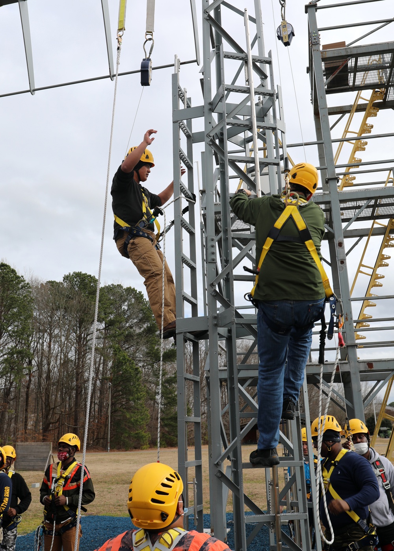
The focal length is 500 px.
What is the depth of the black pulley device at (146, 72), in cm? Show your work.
Edge pixels: (146, 58), (146, 86)
Actual span ≈ 31.7 cm
Apparent span = 86 − 58 = 28 px
Distance = focal length × actual span / apparent span = 500 × 31.7 / 28 = 566.1 cm
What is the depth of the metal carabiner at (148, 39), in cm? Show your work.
Edge pixels: (150, 32), (146, 58)
Actual span ≈ 29.2 cm
Apparent span = √((150 − 146)² + (58 − 32)²) = 26 px
Distance = focal length × actual span / apparent span = 500 × 29.2 / 26 = 561.5 cm
